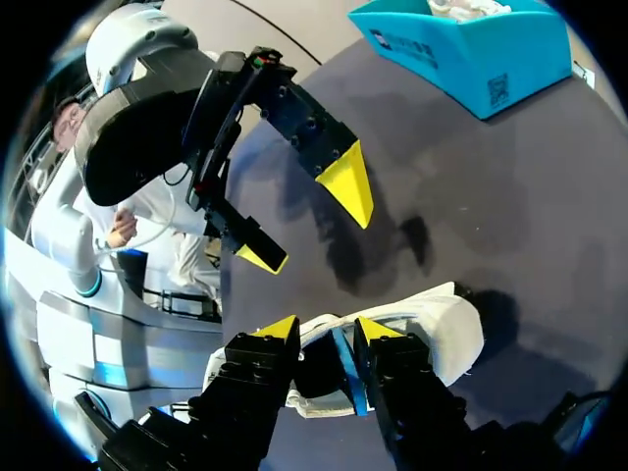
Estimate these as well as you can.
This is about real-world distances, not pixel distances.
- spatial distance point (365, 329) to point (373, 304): 13 cm
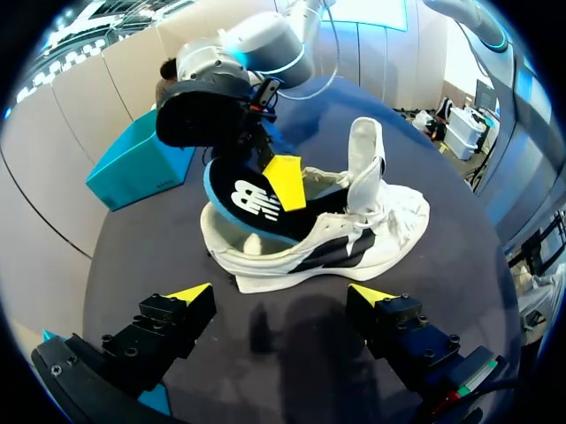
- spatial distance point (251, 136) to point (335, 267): 16 cm
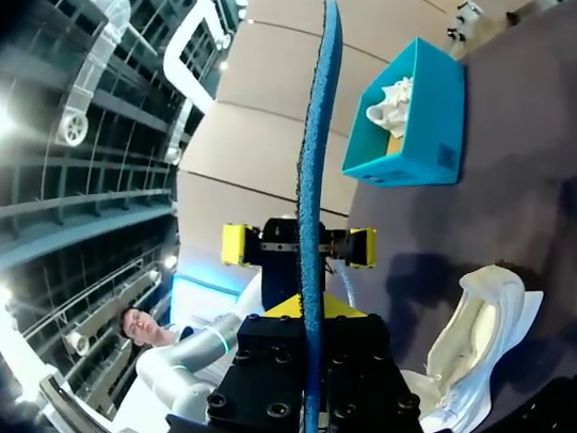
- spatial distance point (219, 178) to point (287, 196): 53 cm
